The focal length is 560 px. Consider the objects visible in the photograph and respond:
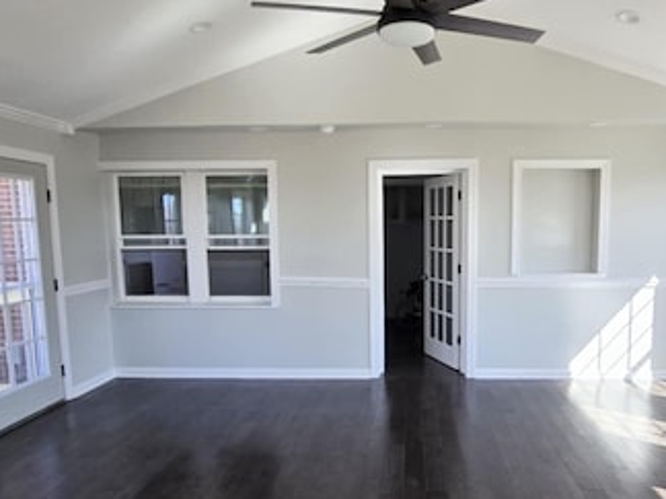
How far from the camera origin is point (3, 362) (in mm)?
4458

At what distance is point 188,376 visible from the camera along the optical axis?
5.66 meters

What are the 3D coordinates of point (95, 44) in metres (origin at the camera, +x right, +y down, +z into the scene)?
(-1.48, -1.30, 3.83)

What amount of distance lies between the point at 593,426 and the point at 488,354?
1.40m

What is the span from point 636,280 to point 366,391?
2.71 m

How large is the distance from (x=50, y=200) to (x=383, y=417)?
3.30 meters

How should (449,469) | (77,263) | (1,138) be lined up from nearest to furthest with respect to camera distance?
1. (449,469)
2. (1,138)
3. (77,263)

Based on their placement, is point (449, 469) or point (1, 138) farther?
point (1, 138)

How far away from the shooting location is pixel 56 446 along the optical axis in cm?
405

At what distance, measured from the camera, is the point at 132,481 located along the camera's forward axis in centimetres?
342

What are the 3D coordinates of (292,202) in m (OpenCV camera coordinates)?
(-0.34, -0.43, 5.41)

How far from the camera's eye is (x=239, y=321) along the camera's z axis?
18.2 ft

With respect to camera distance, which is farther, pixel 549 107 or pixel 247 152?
pixel 247 152

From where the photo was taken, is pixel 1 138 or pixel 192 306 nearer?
pixel 1 138

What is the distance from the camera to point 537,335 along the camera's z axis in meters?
5.11

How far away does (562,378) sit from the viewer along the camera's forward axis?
505cm

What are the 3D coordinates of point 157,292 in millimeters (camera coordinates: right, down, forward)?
(-1698, 449, 5738)

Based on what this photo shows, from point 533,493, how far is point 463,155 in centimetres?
312

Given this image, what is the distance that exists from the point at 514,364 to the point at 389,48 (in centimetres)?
308

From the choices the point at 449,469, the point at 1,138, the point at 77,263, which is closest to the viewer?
the point at 449,469

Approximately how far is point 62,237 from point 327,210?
90.6 inches

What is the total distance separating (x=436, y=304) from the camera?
5.90 metres

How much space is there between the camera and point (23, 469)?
3694 millimetres
